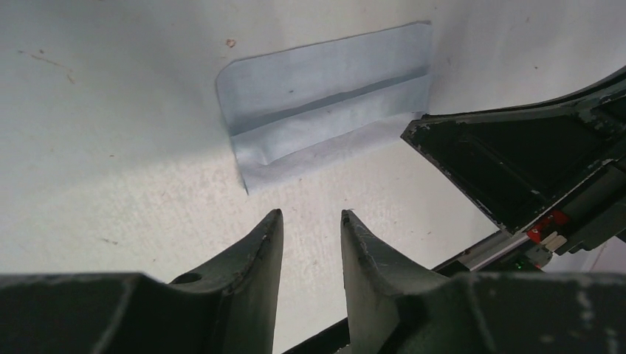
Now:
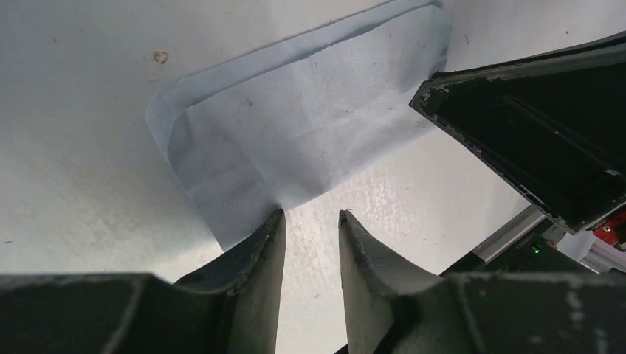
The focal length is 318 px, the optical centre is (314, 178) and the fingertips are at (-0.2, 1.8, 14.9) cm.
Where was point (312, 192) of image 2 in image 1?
[321, 163]
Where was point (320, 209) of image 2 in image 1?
[324, 180]
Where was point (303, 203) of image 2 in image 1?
[312, 171]
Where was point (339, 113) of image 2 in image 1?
[351, 113]
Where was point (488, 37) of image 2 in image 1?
[467, 63]
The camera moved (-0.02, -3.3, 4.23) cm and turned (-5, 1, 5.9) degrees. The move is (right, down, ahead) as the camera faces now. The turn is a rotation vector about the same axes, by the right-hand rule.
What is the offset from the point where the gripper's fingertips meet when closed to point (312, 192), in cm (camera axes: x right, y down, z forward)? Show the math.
In image 1: (321, 163)
Lens distortion: small
Without the rotation = (321, 163) rotated by (5, -1, -5.9) degrees = (312, 135)
Parallax in y = 135 − 192 = -57 px
Pixels from centre = 135 − 178 = -43 px
Depth = (focal length × move down − pixels from centre × move ahead) ÷ parallax = (318 × (-3.3) − (-43) × 4.23) ÷ (-57) = (-1049.4 − (-181.89)) ÷ (-57) = -867.51 ÷ (-57) = 15.2 cm
Right of the camera = (x − centre x) × depth ÷ focal length = (312 − 314) × 15.2 ÷ 318 = -0.1 cm
Down from the camera = (y − centre y) × depth ÷ focal length = (192 − 178) × 15.2 ÷ 318 = 0.7 cm
Offset = (right, down, depth) − fingertips = (-0.1, 0.7, 15.2) − (-0.2, 1.8, 14.9) = (0.1, -1.1, 0.3) cm
Between the fingers? maybe
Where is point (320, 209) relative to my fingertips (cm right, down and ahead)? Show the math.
In image 1: (324, 180)
Lens distortion: small
Without the rotation = (324, 180) rotated by (5, -1, -5.9) degrees = (317, 151)
Parallax in y = 151 − 209 = -58 px
Pixels from centre = 151 − 178 = -27 px
Depth = (focal length × move down − pixels from centre × move ahead) ÷ parallax = (318 × (-3.3) − (-27) × 4.23) ÷ (-58) = (-1049.4 − (-114.21)) ÷ (-58) = -935.19 ÷ (-58) = 16.1 cm
Right of the camera = (x − centre x) × depth ÷ focal length = (320 − 314) × 16.1 ÷ 318 = 0.3 cm
Down from the camera = (y − centre y) × depth ÷ focal length = (209 − 178) × 16.1 ÷ 318 = 1.6 cm
Offset = (right, down, depth) − fingertips = (0.3, 1.6, 16.1) − (-0.2, 1.8, 14.9) = (0.5, -0.2, 1.2) cm
Between the fingers? maybe
